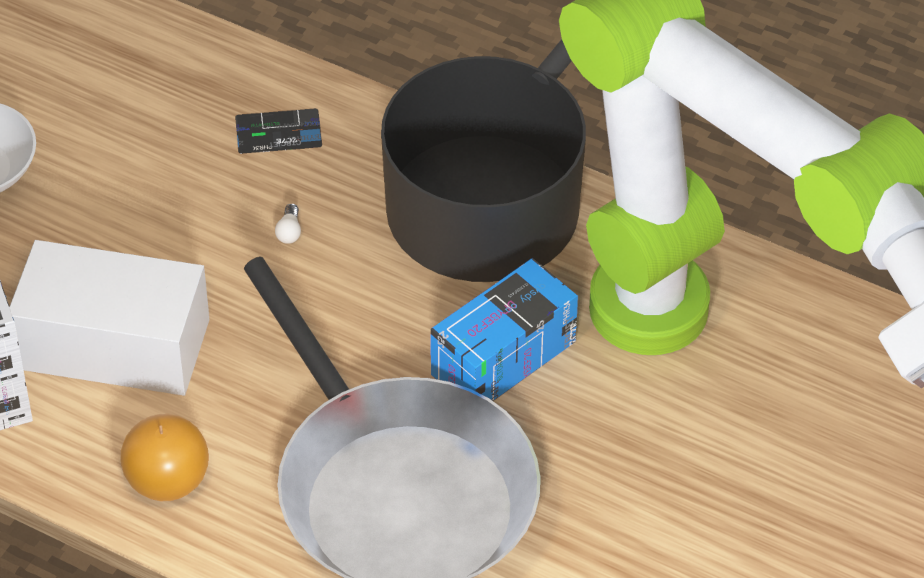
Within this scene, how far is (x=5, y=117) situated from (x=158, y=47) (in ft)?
0.636

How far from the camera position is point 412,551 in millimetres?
2670

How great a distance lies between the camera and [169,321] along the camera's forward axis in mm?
2739

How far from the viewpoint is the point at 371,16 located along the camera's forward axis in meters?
4.244

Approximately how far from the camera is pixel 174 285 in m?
2.766

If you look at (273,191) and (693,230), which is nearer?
(693,230)

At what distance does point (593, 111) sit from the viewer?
4.126m

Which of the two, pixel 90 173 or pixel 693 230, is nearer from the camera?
pixel 693 230

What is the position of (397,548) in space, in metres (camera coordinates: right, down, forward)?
(-0.059, 0.237, 2.672)

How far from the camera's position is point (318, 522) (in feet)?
8.827

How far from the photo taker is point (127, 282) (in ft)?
9.082

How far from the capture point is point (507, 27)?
423.1 centimetres

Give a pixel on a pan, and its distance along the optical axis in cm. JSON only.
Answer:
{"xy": [400, 469], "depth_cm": 272.9}

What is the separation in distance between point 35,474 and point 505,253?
0.501 m

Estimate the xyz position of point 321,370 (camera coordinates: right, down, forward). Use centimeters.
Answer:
(-13.2, 7.6, 274.5)

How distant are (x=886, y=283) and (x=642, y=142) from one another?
1345 mm

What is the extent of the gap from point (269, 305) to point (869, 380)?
1.896 feet

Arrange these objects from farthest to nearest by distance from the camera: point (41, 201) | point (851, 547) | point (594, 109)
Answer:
point (594, 109)
point (41, 201)
point (851, 547)
